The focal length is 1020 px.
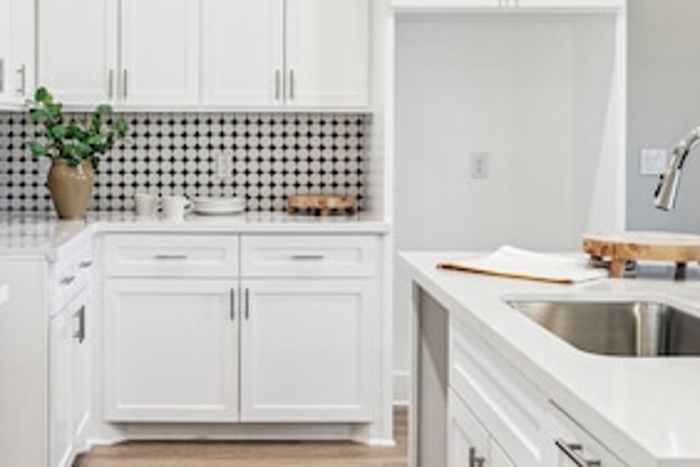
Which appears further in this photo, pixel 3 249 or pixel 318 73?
pixel 318 73

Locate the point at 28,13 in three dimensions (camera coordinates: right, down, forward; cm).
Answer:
(-129, -88, 393)

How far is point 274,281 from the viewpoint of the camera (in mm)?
4018

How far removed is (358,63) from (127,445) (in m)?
1.80

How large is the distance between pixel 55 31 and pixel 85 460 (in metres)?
1.73

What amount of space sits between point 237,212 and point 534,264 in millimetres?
1971

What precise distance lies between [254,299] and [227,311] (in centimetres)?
12

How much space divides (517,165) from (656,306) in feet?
7.89

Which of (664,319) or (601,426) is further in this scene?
(664,319)

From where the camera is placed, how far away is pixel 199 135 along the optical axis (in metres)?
4.49

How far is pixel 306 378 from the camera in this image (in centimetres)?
408

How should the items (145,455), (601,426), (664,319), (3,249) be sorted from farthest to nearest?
(145,455) → (3,249) → (664,319) → (601,426)

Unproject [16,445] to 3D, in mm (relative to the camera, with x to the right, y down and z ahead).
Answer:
(-1032, 654, 3124)

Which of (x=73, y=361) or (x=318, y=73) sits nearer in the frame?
(x=73, y=361)

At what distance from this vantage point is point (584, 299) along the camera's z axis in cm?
228

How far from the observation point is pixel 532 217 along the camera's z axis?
185 inches

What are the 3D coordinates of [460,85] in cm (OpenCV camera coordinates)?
(49, -67, 462)

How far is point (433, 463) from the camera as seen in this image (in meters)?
2.99

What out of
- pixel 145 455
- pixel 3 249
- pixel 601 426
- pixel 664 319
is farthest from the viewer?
pixel 145 455

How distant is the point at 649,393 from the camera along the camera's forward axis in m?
1.46

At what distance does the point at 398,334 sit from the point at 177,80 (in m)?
1.57

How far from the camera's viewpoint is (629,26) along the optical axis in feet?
15.4

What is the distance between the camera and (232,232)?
3967mm
